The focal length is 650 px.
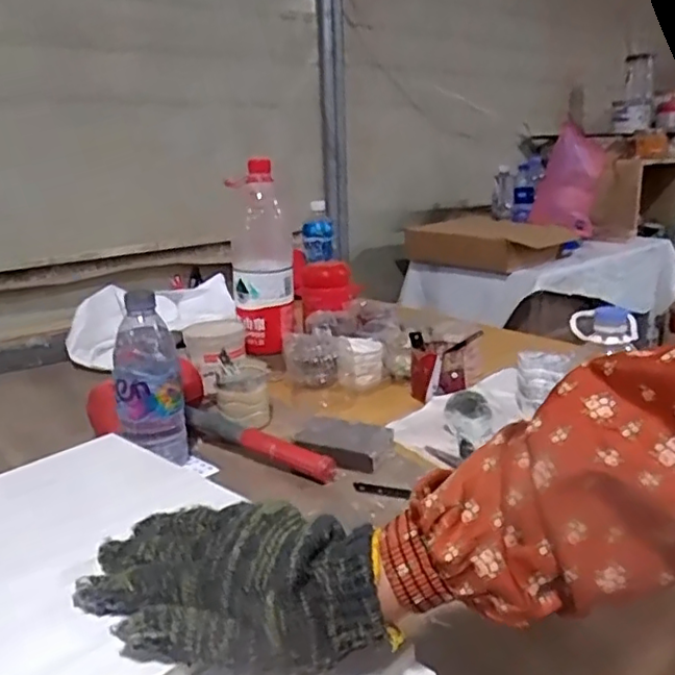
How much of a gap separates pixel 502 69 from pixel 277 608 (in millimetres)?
2046

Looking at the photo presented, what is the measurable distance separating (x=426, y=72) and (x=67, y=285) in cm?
116.3

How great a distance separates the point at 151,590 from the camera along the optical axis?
33.3 cm

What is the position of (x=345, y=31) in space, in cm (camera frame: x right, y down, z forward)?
(1.9, -74.7, 157.7)

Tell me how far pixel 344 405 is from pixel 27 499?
459 mm

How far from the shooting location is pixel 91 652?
1.055 ft

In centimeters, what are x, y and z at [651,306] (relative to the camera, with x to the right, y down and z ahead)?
(95.4, -9.3, 196.1)

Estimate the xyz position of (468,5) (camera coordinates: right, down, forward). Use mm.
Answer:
(373, -946, 1841)

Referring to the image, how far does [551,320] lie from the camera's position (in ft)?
5.029

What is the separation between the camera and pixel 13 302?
48.30 inches

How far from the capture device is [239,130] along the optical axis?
1.594 meters

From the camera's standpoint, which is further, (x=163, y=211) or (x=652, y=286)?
(x=652, y=286)

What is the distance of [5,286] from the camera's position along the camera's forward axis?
1211 millimetres

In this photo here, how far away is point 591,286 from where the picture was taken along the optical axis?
1678 mm

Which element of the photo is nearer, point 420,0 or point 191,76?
point 191,76

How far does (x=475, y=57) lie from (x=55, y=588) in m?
1.944

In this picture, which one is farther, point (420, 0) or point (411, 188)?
point (411, 188)

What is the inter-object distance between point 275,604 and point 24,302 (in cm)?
110.6

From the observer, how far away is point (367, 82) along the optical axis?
168.2 cm

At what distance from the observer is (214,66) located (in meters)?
1.457

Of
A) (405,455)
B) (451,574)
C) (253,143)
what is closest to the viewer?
(451,574)

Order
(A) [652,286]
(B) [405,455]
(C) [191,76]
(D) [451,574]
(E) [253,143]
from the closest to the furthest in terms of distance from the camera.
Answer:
(D) [451,574] → (B) [405,455] → (C) [191,76] → (E) [253,143] → (A) [652,286]

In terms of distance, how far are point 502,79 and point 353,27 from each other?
66.6 centimetres
